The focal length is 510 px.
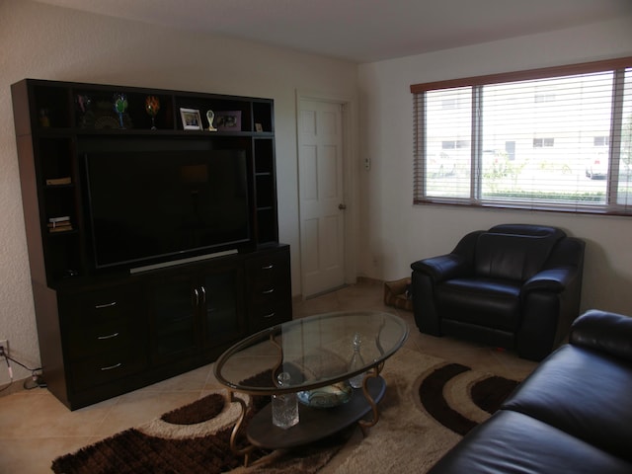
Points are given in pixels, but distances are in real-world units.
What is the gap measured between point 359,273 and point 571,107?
266 cm

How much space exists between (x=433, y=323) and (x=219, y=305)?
5.37ft

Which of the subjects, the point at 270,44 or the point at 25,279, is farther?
the point at 270,44

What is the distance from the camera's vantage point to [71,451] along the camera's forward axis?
2549 mm

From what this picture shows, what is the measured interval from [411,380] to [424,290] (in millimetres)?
917

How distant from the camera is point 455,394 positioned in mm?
3008

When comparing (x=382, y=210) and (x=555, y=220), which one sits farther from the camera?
(x=382, y=210)

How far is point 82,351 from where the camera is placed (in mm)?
2953

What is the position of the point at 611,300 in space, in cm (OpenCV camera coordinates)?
(234, 50, 401)

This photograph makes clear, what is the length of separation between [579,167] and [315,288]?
2.64m

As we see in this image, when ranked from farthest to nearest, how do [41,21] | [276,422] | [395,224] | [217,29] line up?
1. [395,224]
2. [217,29]
3. [41,21]
4. [276,422]

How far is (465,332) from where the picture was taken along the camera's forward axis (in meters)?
3.77

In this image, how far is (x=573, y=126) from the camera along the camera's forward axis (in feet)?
13.5

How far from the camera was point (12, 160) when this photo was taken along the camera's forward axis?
10.1ft

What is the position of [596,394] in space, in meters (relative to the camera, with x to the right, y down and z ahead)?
(1.12, 0.63, 2.03)

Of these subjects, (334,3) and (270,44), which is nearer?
(334,3)

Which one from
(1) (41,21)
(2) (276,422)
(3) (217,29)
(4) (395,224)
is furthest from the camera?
(4) (395,224)

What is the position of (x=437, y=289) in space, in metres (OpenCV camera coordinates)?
(0.93, 0.40, 3.87)

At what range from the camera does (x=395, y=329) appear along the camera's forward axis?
2967mm

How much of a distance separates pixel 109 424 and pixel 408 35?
352 centimetres

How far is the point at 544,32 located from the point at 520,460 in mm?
3641

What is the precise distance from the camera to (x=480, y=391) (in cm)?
304

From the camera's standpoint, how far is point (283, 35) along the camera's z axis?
402 cm
